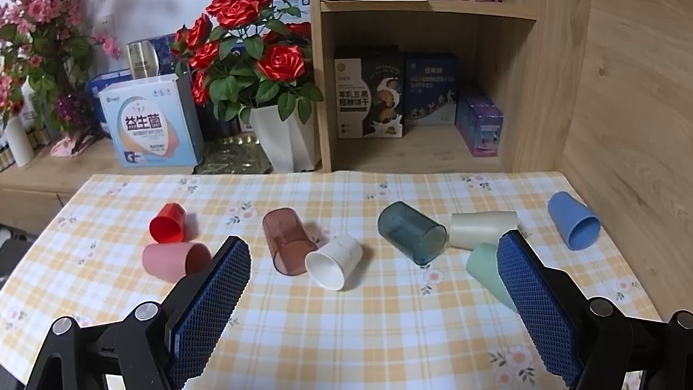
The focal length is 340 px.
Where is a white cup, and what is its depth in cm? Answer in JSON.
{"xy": [331, 263], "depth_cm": 45.6}
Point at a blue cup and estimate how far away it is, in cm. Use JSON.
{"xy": [579, 226], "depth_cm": 50.7}
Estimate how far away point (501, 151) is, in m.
0.795
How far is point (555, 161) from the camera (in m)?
0.714
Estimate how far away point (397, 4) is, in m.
0.536
